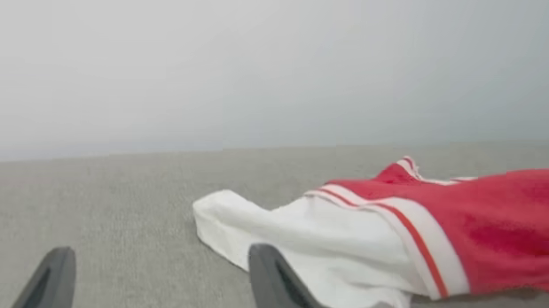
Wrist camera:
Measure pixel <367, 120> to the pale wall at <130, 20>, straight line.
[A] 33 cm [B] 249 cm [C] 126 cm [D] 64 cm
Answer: [A]
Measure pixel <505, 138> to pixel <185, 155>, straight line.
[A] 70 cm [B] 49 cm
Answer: [B]
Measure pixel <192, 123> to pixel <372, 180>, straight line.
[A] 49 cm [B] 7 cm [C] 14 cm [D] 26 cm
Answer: [D]
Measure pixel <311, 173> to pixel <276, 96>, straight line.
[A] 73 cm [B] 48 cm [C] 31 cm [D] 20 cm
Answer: [D]
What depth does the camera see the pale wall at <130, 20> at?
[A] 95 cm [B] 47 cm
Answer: [B]
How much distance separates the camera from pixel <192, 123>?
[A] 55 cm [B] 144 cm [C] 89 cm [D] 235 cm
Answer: [A]
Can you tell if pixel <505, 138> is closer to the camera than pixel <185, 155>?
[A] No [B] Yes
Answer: [A]
